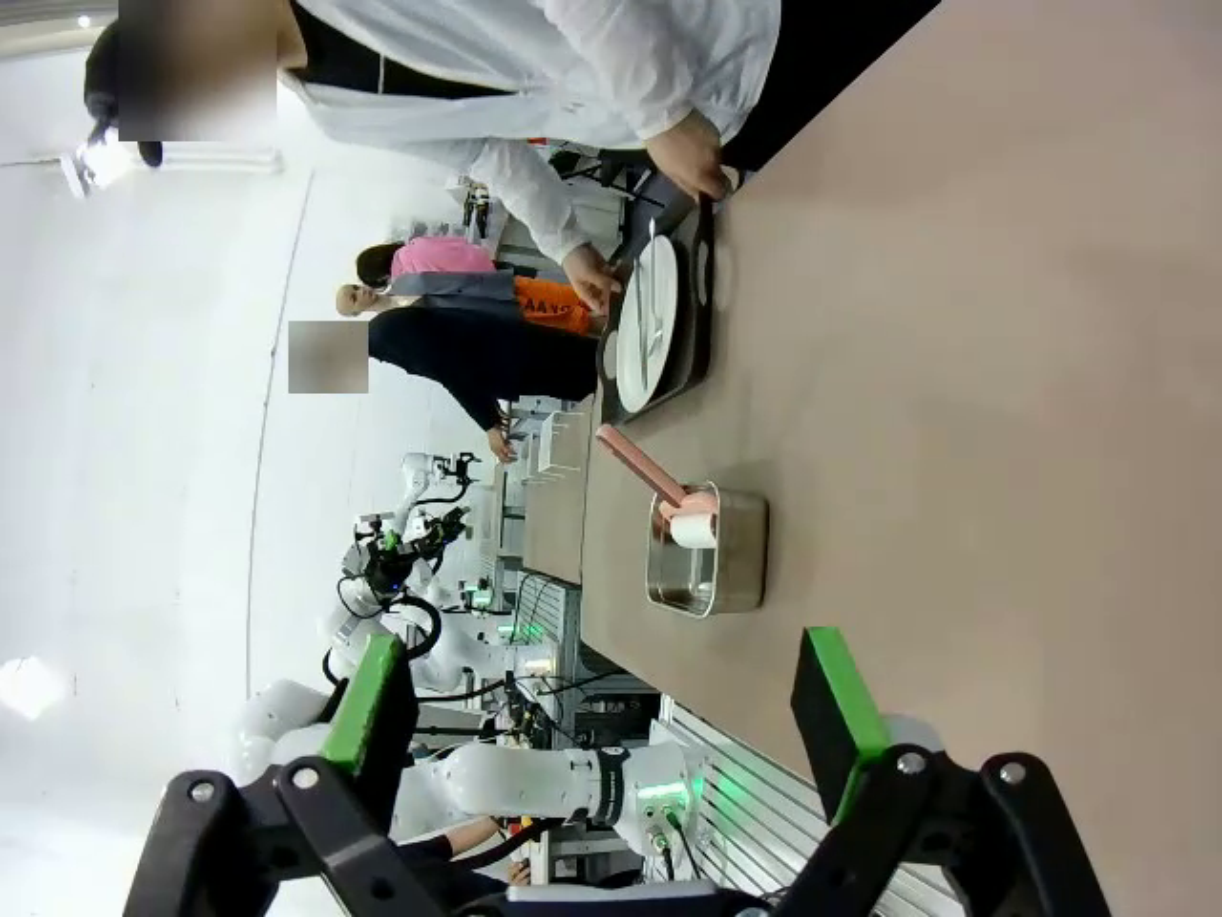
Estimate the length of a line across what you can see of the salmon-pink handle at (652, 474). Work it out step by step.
Real span ~ 10.8 cm
Edge pixels: (599, 427), (682, 501)
Apparent span = sqrt((682 - 599)**2 + (501 - 427)**2) = 111 px
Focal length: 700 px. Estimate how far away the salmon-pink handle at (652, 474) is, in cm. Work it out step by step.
Distance = focal length * real span / apparent span = 700 * 10.8 / 111 = 68.1 cm
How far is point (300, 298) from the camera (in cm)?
478.5
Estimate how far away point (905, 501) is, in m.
0.448
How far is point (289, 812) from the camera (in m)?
0.100
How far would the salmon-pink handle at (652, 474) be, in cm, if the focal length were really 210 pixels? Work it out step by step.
Distance = focal length * real span / apparent span = 210 * 10.8 / 111 = 20.4 cm
